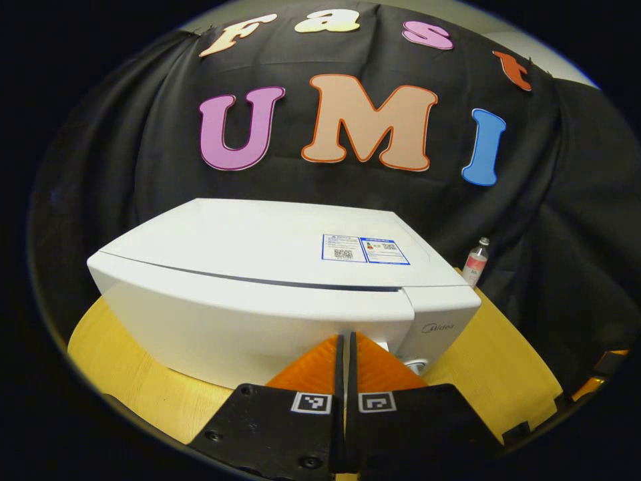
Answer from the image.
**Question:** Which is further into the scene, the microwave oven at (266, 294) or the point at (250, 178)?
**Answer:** The point at (250, 178) is more distant.

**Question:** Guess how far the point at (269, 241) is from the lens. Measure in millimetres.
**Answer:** 207 mm.

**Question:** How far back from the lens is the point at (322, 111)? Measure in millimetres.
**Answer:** The point at (322, 111) sits about 469 mm away.

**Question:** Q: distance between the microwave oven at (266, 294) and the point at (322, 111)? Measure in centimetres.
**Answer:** Straight line: 54.5 cm.

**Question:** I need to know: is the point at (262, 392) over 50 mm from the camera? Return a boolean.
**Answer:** True

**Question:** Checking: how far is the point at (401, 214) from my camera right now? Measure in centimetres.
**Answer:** Somewhere near 57.3 cm.

